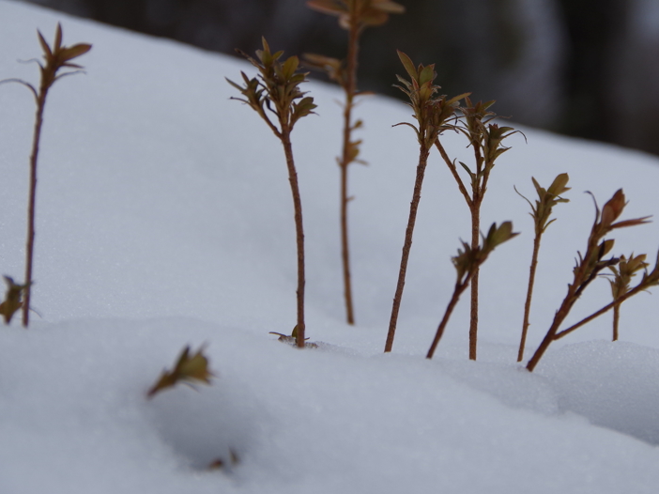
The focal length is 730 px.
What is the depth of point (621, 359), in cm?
37.0
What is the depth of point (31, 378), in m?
0.29
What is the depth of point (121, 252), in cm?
43.5
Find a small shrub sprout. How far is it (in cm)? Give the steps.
Position in the image: (283, 118)
Endpoints: (262, 38), (302, 347)
Size in the image = √((302 - 262)² + (347 - 38)²) = 312 px
Physical size ≈ 15.0 cm
Depth = focal length × physical size / size in the image = 730 × 15.0 / 312 = 35.1 cm
